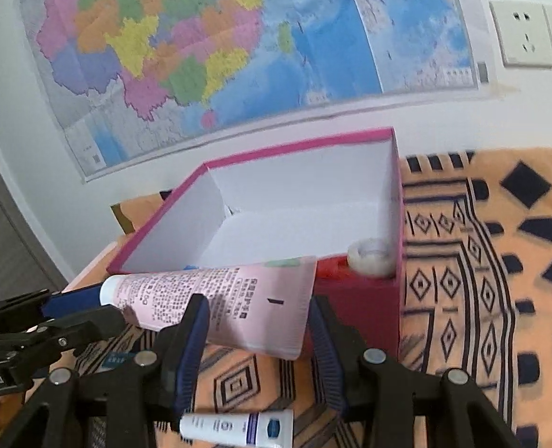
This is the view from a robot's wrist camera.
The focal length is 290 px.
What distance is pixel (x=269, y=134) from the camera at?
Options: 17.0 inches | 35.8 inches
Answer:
17.0 inches
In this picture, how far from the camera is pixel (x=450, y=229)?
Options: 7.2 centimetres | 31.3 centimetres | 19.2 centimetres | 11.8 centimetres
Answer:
31.3 centimetres
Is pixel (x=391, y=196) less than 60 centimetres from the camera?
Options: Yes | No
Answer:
Yes
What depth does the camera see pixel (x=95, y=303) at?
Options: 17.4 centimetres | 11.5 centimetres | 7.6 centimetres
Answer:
17.4 centimetres
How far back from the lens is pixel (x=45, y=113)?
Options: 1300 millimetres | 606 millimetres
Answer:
606 millimetres
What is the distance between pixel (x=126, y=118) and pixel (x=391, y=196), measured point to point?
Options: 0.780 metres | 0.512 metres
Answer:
0.512 metres
